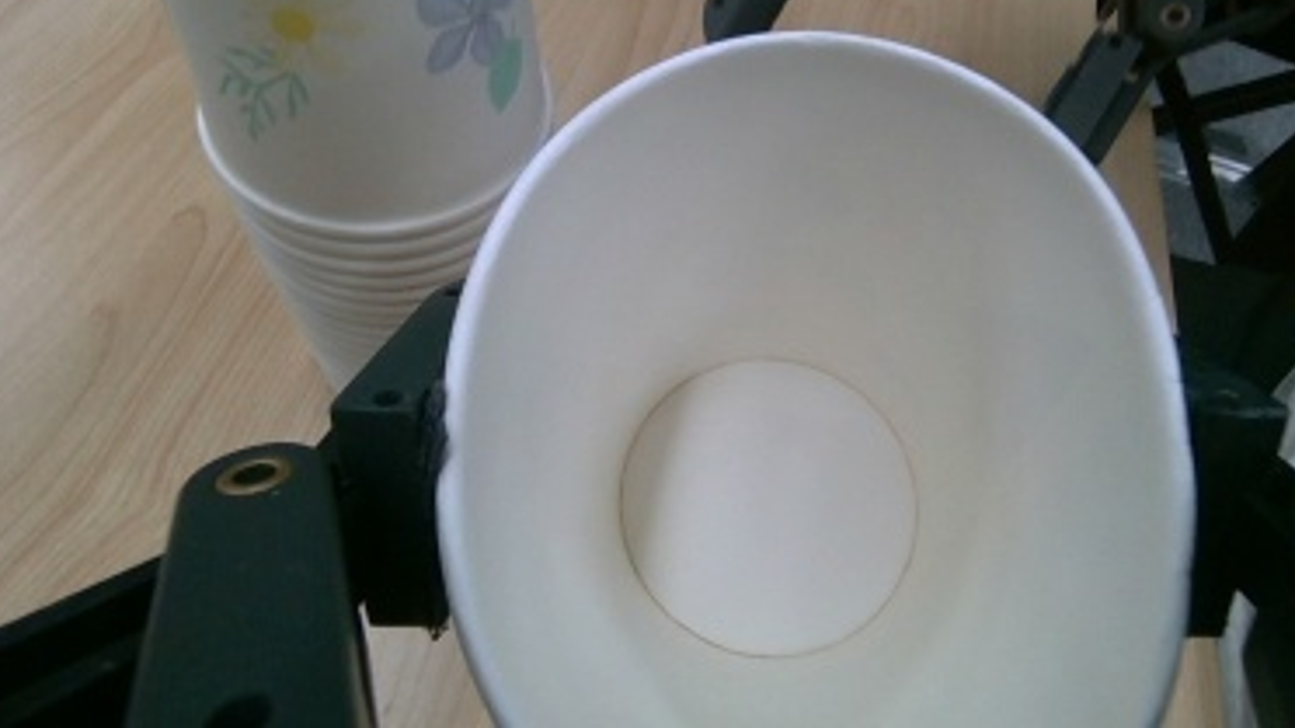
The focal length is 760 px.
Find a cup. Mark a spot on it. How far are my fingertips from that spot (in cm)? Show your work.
Where the fingertips would meet: at (750, 360), depth ≈ 11.4 cm
Cup: at (767, 485), depth ≈ 11.6 cm
Forward = object depth − fingertip depth = 11.6 − 11.4 = 0.2 cm
Right of the fingertips ≈ 0.3 cm
Down from the fingertips ≈ 1.9 cm
Straight-line distance = √(forward² + right² + down²) = √(0.2² + 0.3² + 1.9²) = 1.9 cm
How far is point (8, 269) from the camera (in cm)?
23.0
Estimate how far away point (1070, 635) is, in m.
0.07
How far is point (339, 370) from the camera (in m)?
0.20
